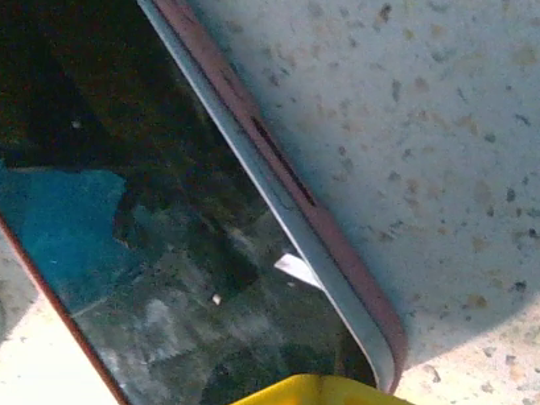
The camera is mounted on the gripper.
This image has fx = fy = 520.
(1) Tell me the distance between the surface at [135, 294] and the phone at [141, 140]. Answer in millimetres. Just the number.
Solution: 37
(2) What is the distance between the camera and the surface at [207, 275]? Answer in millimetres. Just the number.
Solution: 113
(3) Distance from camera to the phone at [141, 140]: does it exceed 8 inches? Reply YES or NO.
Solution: NO.
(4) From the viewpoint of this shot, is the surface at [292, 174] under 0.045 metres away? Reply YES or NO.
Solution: NO.
